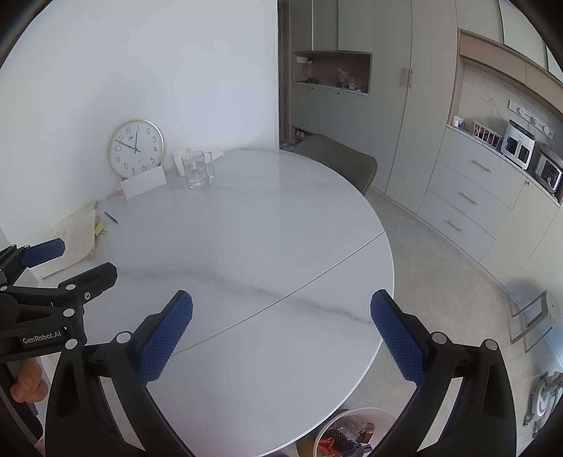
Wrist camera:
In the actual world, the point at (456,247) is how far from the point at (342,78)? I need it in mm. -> around 2123 mm
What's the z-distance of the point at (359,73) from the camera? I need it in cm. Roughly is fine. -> around 175 cm
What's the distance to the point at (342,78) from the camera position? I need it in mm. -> around 1928 mm
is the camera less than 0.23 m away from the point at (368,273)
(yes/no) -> no
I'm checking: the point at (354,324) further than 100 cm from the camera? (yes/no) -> no
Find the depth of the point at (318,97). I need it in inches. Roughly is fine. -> around 85 in
